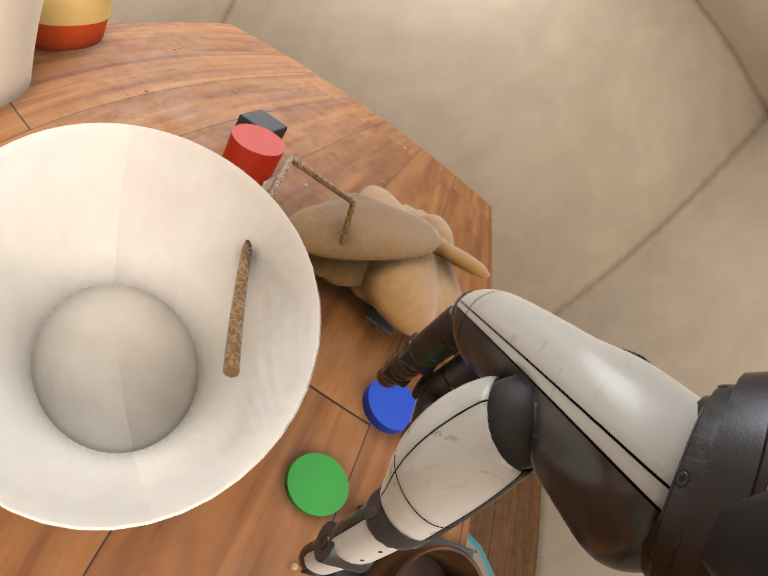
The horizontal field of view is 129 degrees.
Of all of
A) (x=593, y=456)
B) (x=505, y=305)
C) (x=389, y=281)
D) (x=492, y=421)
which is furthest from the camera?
(x=389, y=281)

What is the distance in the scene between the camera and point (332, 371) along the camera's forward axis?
12.94 inches

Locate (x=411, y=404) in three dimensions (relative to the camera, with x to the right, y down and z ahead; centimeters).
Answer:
(2.9, 12.2, 34.4)

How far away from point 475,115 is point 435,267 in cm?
170.4

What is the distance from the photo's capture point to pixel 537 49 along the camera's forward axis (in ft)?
4.797

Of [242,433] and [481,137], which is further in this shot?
[481,137]

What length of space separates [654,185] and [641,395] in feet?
7.837

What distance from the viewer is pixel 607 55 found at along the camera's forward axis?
133.4 cm

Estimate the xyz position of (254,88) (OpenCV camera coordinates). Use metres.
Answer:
(-0.285, -0.439, 0.628)

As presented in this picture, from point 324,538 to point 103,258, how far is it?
0.264m

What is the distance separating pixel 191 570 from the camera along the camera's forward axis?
148 millimetres

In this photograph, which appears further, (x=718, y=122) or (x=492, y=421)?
(x=718, y=122)

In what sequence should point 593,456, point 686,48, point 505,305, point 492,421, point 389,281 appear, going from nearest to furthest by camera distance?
point 593,456, point 492,421, point 505,305, point 389,281, point 686,48

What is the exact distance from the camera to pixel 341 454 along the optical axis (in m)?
0.277

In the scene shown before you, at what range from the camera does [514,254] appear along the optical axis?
2.213m

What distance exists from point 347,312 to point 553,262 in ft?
7.045

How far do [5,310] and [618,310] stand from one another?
2360 millimetres

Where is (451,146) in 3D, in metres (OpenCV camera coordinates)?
(0.412, -0.864, 1.941)

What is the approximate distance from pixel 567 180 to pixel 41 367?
2291 mm

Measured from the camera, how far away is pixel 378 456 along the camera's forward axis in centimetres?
29.6

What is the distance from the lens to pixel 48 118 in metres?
0.260

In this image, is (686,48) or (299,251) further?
(686,48)

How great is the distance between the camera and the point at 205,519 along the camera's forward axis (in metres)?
0.179
